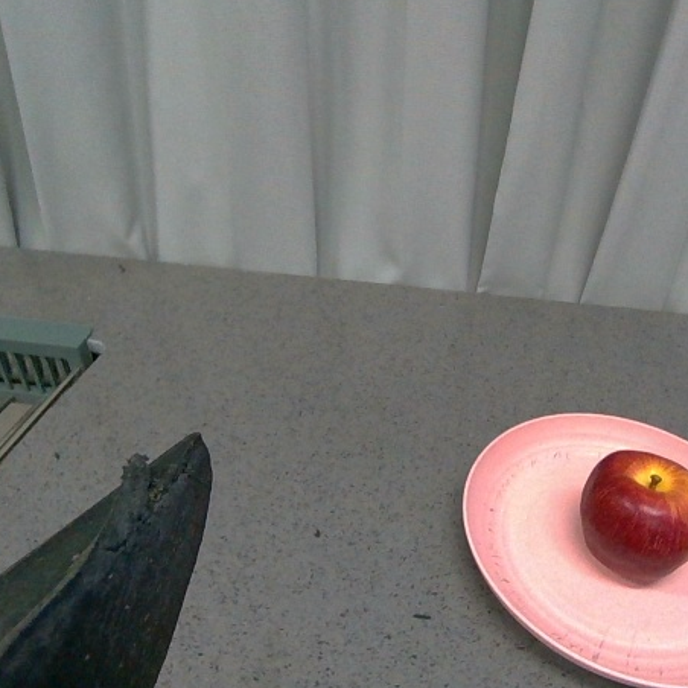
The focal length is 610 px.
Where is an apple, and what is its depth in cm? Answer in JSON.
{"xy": [641, 513], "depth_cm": 37.4}
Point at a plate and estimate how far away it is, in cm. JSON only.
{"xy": [539, 550], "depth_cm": 42.6}
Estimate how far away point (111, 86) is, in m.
0.672
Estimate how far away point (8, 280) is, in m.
0.712
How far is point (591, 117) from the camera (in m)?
0.631
